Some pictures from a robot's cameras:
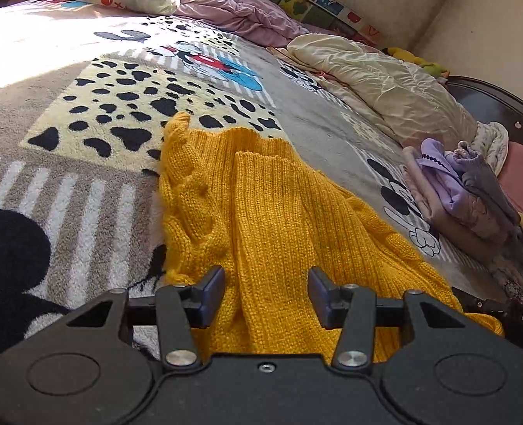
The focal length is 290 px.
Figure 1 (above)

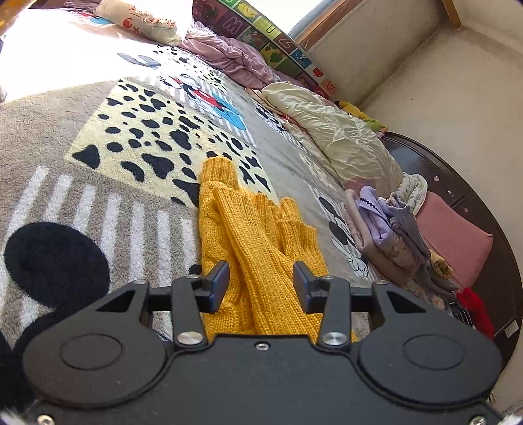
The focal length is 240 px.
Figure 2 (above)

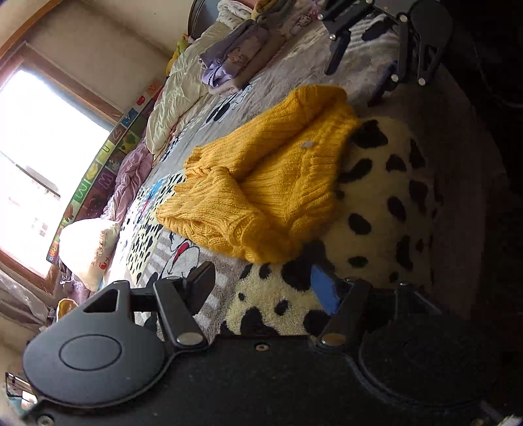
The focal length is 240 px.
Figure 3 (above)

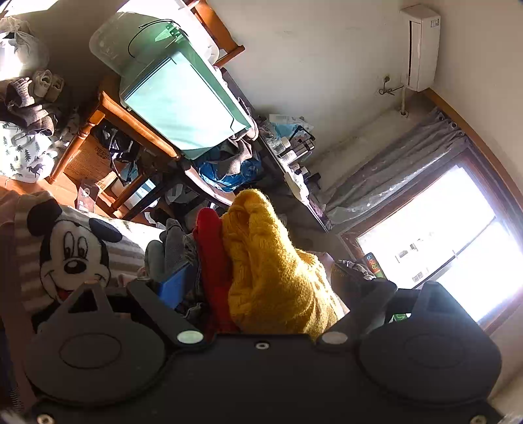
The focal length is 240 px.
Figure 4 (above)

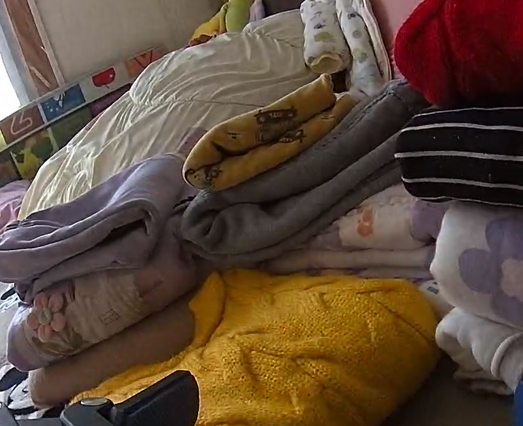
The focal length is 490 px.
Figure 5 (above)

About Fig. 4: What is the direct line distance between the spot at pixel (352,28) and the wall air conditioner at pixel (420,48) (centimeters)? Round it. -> roughly 65 cm
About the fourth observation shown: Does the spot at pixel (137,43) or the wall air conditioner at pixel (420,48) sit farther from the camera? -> the wall air conditioner at pixel (420,48)
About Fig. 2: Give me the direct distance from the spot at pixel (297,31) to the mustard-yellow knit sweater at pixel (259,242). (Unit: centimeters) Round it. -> roughly 175 cm
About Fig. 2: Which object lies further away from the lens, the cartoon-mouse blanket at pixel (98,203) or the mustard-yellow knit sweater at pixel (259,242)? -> the mustard-yellow knit sweater
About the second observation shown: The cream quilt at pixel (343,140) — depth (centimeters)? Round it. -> roughly 94 cm
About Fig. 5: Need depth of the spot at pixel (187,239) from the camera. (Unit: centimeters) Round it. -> roughly 35 cm
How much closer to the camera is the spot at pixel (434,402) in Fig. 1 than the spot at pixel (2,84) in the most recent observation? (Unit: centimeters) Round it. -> 161 cm
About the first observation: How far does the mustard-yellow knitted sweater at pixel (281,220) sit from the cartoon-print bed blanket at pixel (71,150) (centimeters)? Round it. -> roughly 18 cm
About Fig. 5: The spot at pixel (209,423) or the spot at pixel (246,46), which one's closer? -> the spot at pixel (209,423)
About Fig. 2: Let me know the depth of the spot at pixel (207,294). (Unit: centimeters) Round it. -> roughly 10 cm
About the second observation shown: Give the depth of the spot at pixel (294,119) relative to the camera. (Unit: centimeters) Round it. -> roughly 101 cm
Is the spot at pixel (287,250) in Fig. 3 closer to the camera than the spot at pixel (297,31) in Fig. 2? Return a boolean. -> true
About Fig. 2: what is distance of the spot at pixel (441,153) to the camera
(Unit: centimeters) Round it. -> roughly 125 cm
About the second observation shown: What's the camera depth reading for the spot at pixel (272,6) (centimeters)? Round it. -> roughly 120 cm
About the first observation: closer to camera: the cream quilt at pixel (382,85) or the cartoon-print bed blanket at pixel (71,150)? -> the cartoon-print bed blanket
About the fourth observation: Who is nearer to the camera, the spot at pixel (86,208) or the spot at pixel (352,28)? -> the spot at pixel (86,208)
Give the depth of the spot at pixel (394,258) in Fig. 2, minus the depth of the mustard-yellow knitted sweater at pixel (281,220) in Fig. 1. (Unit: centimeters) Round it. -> 36 cm
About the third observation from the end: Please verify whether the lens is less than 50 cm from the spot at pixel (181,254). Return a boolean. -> true
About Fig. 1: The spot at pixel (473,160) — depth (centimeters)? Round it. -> roughly 40 cm
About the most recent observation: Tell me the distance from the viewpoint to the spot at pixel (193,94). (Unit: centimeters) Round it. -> roughly 86 cm
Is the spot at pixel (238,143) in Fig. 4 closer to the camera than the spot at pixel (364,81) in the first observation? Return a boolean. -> false
